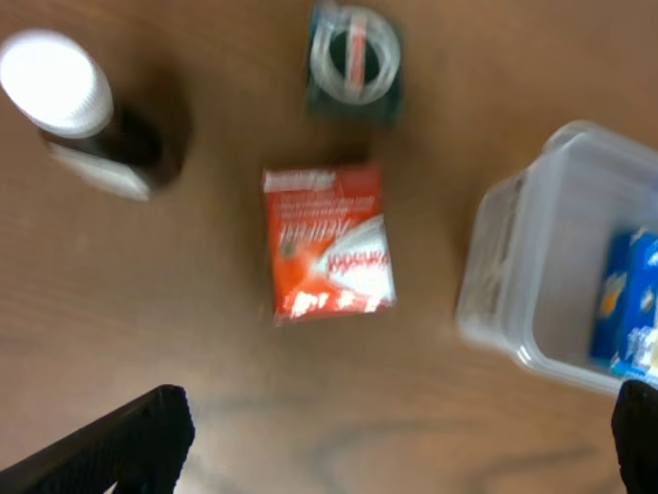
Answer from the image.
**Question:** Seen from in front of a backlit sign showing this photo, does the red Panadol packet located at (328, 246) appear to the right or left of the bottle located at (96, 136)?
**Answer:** right

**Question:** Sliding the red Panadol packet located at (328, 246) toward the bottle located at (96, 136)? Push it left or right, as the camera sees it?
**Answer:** left

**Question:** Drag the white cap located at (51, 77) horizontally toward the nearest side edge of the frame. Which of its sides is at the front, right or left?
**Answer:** left

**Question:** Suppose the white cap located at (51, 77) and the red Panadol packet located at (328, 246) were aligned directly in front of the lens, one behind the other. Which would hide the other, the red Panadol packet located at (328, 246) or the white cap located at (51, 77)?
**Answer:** the white cap

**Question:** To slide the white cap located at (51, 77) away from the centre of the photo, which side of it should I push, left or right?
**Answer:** right

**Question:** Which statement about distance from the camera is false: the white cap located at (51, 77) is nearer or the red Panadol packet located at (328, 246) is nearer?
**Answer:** the red Panadol packet is nearer

